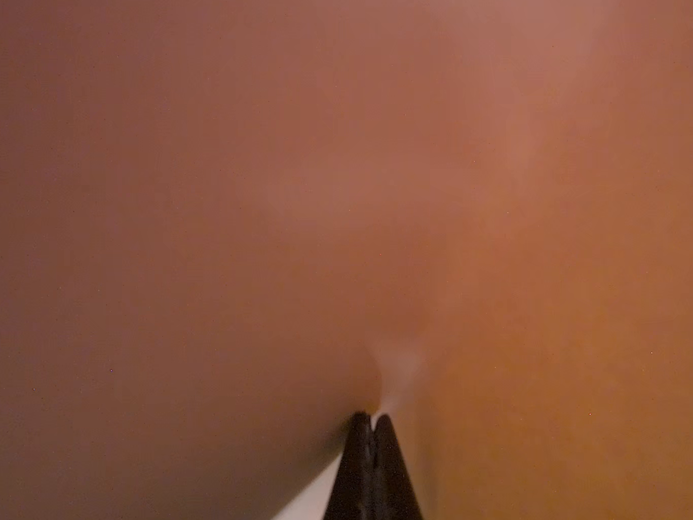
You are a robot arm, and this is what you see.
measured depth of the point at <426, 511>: 100 millimeters
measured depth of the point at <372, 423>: 91 millimeters
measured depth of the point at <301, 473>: 94 millimeters
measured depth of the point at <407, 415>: 109 millimeters
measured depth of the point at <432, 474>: 102 millimeters
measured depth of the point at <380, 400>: 104 millimeters
